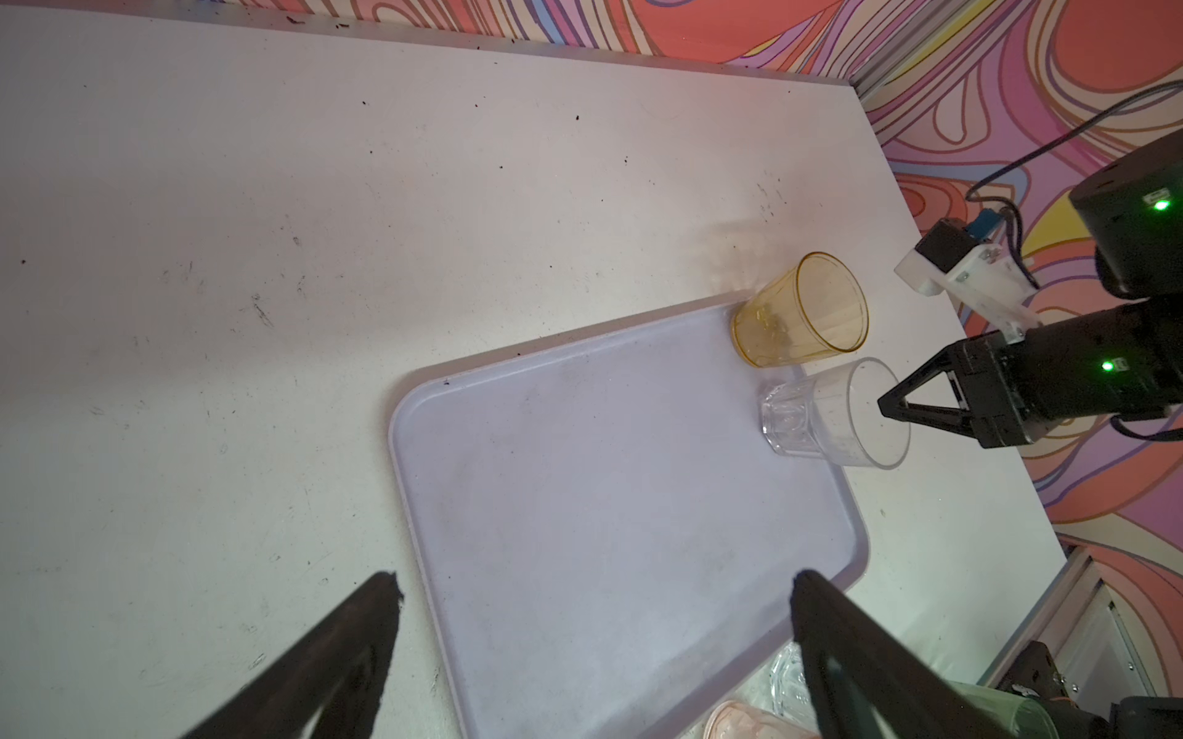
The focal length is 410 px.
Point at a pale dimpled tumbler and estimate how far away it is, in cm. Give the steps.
Position in the image: (803, 321)
Edges: (788, 272), (808, 360)
Size in pixels = sqrt((808 - 788)**2 + (360 - 272)**2) = 90 px
Actual size ~ 7.2 cm
Depth = focal length * actual size / size in pixels = 410 * 7.2 / 90 = 32.8 cm
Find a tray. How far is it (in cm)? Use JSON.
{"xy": [618, 529], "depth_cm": 31.3}
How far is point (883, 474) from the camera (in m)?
0.450
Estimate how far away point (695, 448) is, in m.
0.360
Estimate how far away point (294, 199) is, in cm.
28.5
